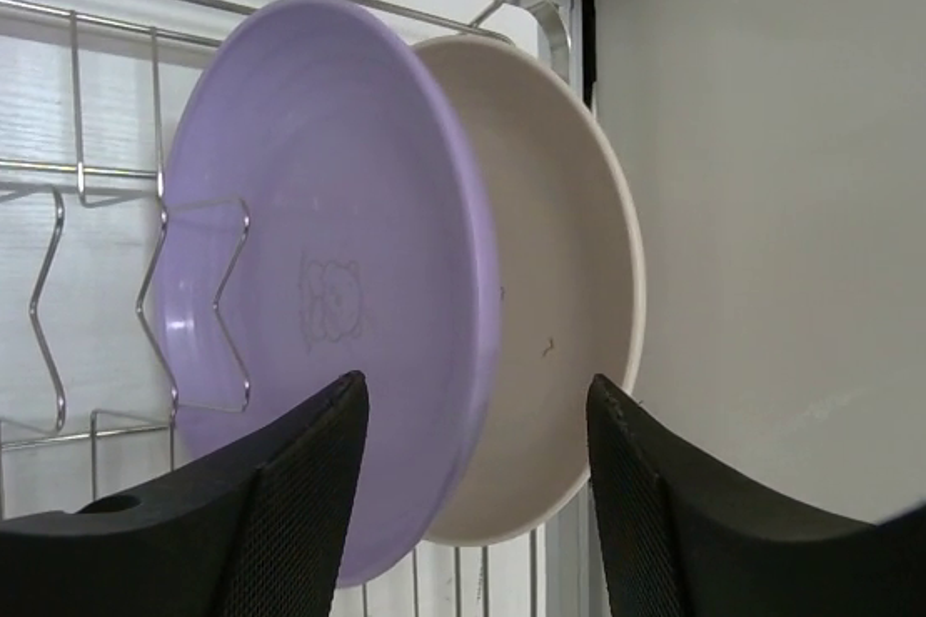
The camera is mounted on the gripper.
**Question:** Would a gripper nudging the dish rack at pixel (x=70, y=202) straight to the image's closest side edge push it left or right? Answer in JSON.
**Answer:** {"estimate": "left"}

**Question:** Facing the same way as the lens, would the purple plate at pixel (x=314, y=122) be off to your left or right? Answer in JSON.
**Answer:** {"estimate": "left"}

